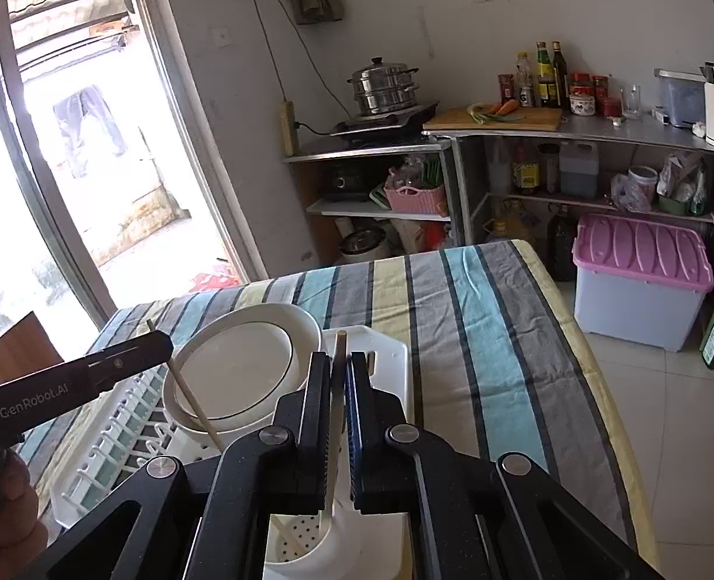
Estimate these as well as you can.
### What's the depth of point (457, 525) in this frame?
Approximately 53mm

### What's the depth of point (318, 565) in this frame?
Approximately 166mm

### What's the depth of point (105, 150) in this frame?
Approximately 2166mm

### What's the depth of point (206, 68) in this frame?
Approximately 1074mm

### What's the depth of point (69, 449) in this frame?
Approximately 306mm

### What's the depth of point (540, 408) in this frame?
Approximately 270mm

